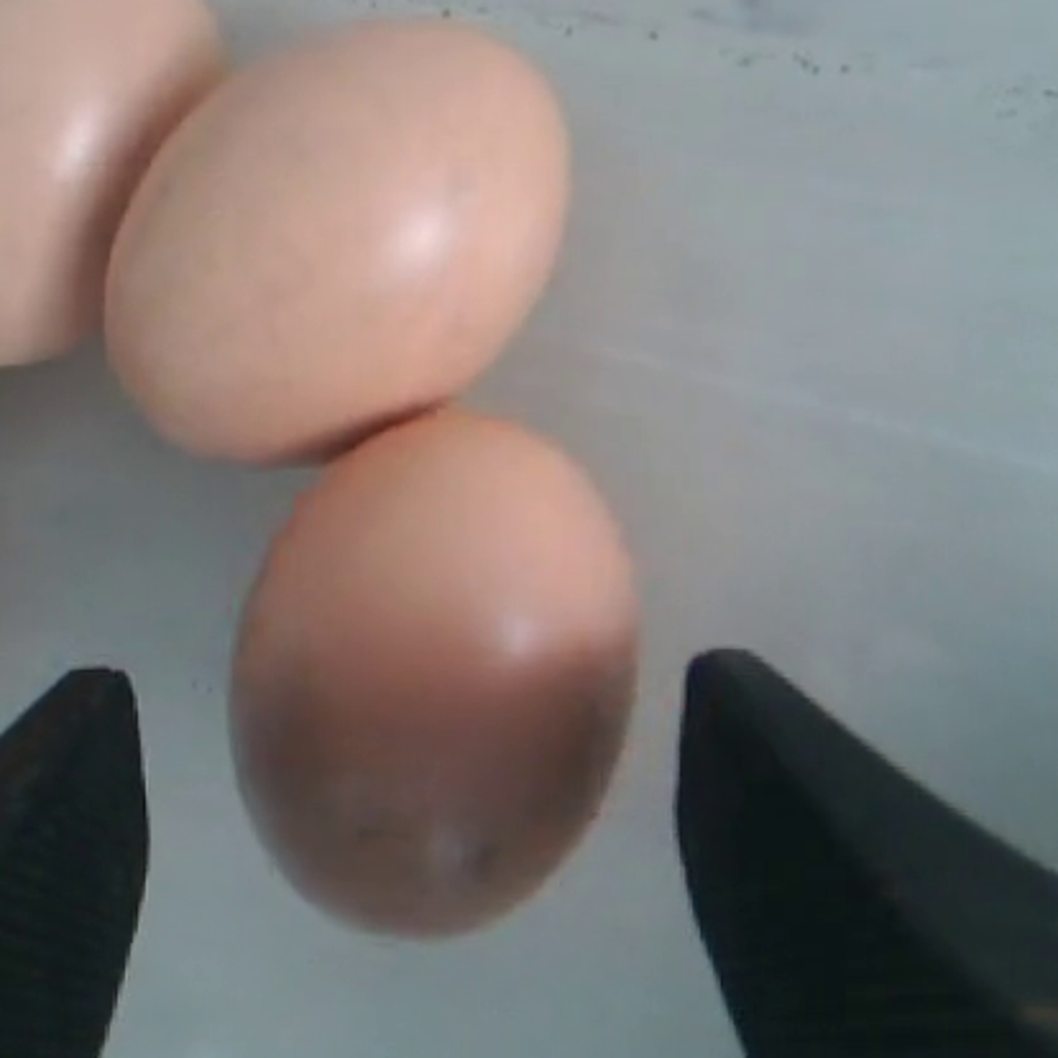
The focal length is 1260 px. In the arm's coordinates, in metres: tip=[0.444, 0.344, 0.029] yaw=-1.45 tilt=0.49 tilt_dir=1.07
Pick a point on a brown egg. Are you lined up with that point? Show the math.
Brown egg: pixel (433, 681)
Where the gripper would land: (409, 757)
Offset right in the image ≈ 0.004 m
Offset up in the image ≈ 0.010 m
Image right, in the arm's axes = (cos(yaw), sin(yaw)) = (cos(-1.45), sin(-1.45)) = (0.121, -0.993)
Image up, in the arm's axes = (-sin(yaw), cos(yaw)) = (0.993, 0.121)
Move = offset right × image right + offset up × image up = 0.004 × (0.121, -0.993) + 0.010 × (0.993, 0.121) = (0.010, -0.003) m
New position = tip + move = (0.444, 0.344) + (0.010, -0.003) = (0.454, 0.341) m
Length of the move = √(0.010² + (-0.003)²) = 0.010 m
Lined up (within 0.02 m)? 0.010 < 0.02, so yes
